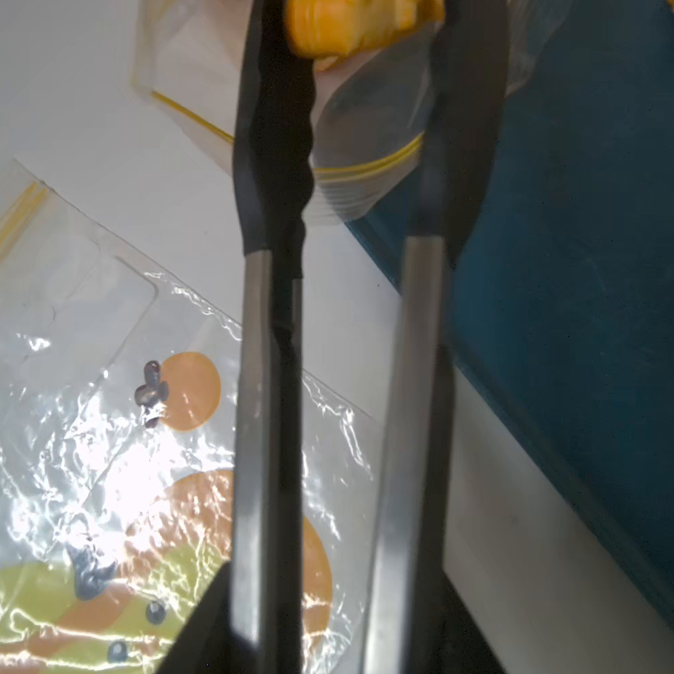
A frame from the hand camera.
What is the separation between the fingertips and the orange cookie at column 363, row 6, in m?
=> about 0.113 meters
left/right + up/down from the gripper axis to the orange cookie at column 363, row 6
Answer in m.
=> 0.008 meters right, then 0.102 meters up
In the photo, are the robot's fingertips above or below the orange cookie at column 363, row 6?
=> below
